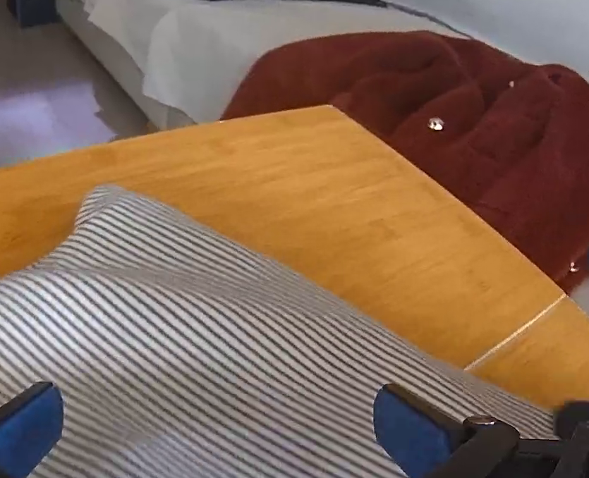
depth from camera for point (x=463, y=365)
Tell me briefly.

0.267 m.

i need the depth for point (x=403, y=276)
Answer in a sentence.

It's about 0.314 m away.

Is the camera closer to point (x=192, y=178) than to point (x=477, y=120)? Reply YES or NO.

YES

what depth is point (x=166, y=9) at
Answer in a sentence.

The camera is 1.057 m from point (x=166, y=9).

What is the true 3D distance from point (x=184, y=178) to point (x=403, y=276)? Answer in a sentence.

My estimate is 0.156 m.

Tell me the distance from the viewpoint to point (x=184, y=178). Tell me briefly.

About 0.346 m.

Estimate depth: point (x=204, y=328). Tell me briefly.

Maybe 0.190 m.

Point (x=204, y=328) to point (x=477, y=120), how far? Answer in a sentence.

That's roughly 0.508 m.

